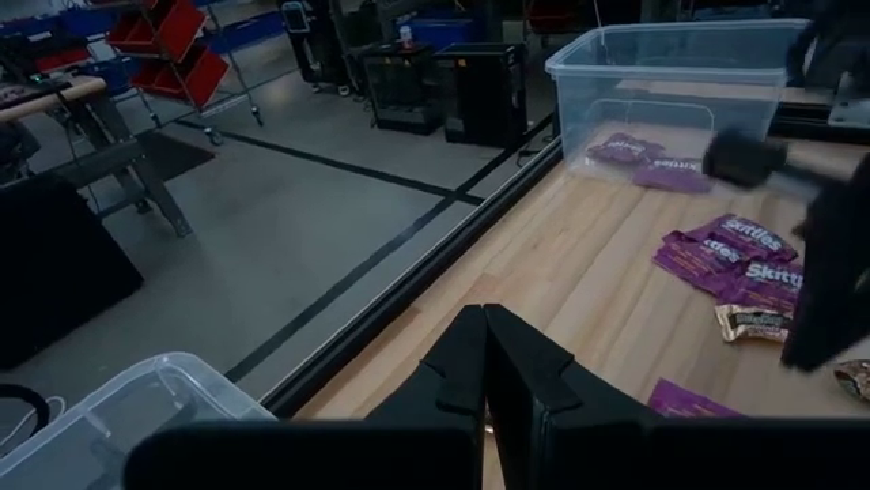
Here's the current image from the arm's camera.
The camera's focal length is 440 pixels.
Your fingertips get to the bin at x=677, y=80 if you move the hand 9 inches to the right, 3 inches up and 15 inches forward.
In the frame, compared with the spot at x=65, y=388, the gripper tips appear higher.
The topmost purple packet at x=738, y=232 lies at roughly 17 inches from the camera.
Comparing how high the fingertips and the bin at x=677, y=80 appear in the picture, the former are lower.
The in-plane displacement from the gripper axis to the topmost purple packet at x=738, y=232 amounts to 11 inches to the right and 3 inches down.
